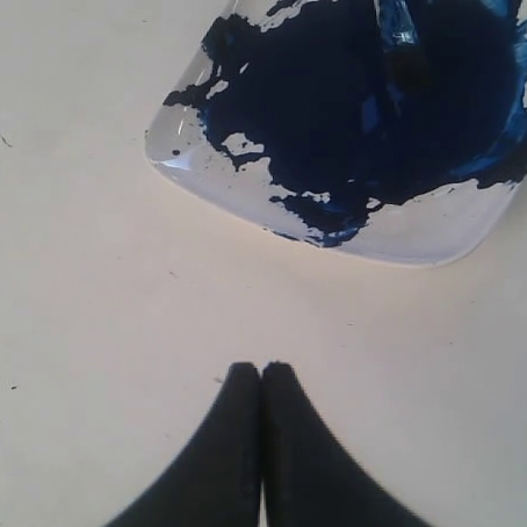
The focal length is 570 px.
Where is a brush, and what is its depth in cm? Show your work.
Location: (408, 66)
Edge pixels: (382, 48), (419, 40)
Size in pixels = √((419 - 382)² + (48 - 40)²) = 38 px
Physical size ≈ 2.4 cm
Depth = focal length · physical size / size in pixels = 570 · 2.4 / 38 = 36.0 cm
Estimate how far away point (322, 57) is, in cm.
39.6
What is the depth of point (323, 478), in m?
0.075
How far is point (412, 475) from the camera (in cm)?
27.9
